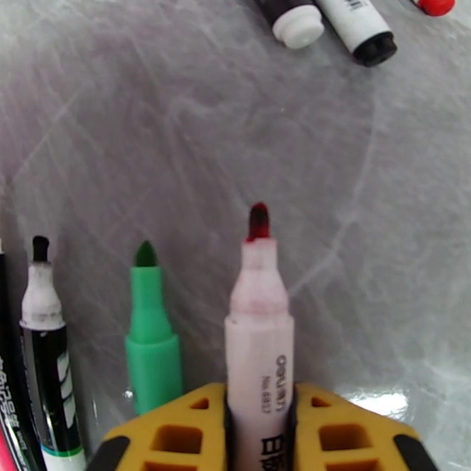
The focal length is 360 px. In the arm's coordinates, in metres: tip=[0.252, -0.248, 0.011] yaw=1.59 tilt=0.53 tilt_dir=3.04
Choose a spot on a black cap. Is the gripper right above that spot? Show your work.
Black cap: at (378, 47)
Going straight down, the gripper lands at: (272, 396)
Offset right in the picture ≈ 0.031 m
Offset up in the picture ≈ 0.101 m
Picture right, in the arm's axes = (cos(yaw), sin(yaw)) = (cos(1.59), sin(1.59)) = (-0.019, 1.000)
Picture up, in the arm's axes = (-sin(yaw), cos(yaw)) = (-1.000, -0.019)
Move = offset right · picture right + offset up · picture up = 0.031 · (-0.019, 1.000) + 0.101 · (-1.000, -0.019) = (-0.102, 0.029) m
New position = tip + move = (0.252, -0.248) + (-0.102, 0.029) = (0.150, -0.219) m
Length of the move = √((-0.102)² + 0.029²) = 0.106 m
Lined up (within 0.02 m)? 0.106 ≥ 0.02, so no
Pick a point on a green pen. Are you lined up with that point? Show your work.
Green pen: at (152, 344)
Going straight down, the gripper lands at: (272, 396)
Offset right in the picture ≈ -0.032 m
Offset up in the picture ≈ 0.016 m
Picture right, in the arm's axes = (cos(yaw), sin(yaw)) = (cos(1.59), sin(1.59)) = (-0.019, 1.000)
Picture up, in the arm's axes = (-sin(yaw), cos(yaw)) = (-1.000, -0.019)
Move = offset right · picture right + offset up · picture up = -0.032 · (-0.019, 1.000) + 0.016 · (-1.000, -0.019) = (-0.015, -0.032) m
New position = tip + move = (0.252, -0.248) + (-0.015, -0.032) = (0.237, -0.280) m
Length of the move = √((-0.015)² + (-0.032)²) = 0.035 m
Lined up (within 0.02 m)? 0.035 ≥ 0.02, so no
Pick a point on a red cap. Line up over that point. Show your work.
Red cap: at (437, 2)
Going straight down, the gripper lands at: (272, 396)
Offset right in the picture ≈ 0.058 m
Offset up in the picture ≈ 0.127 m
Picture right, in the arm's axes = (cos(yaw), sin(yaw)) = (cos(1.59), sin(1.59)) = (-0.019, 1.000)
Picture up, in the arm's axes = (-sin(yaw), cos(yaw)) = (-1.000, -0.019)
Move = offset right · picture right + offset up · picture up = 0.058 · (-0.019, 1.000) + 0.127 · (-1.000, -0.019) = (-0.128, 0.056) m
New position = tip + move = (0.252, -0.248) + (-0.128, 0.056) = (0.124, -0.192) m
Length of the move = √((-0.128)² + 0.056²) = 0.140 m
Lined up before the move (within 0.02 m)? 0.140 ≥ 0.02, so no
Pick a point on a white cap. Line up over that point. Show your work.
White cap: at (298, 27)
Going straight down, the gripper lands at: (272, 396)
Offset right in the picture ≈ 0.006 m
Offset up in the picture ≈ 0.103 m
Picture right, in the arm's axes = (cos(yaw), sin(yaw)) = (cos(1.59), sin(1.59)) = (-0.019, 1.000)
Picture up, in the arm's axes = (-sin(yaw), cos(yaw)) = (-1.000, -0.019)
Move = offset right · picture right + offset up · picture up = 0.006 · (-0.019, 1.000) + 0.103 · (-1.000, -0.019) = (-0.103, 0.004) m
New position = tip + move = (0.252, -0.248) + (-0.103, 0.004) = (0.149, -0.244) m
Length of the move = √((-0.103)² + 0.004²) = 0.103 m
Lined up before the move (within 0.02 m)? 0.103 ≥ 0.02, so no
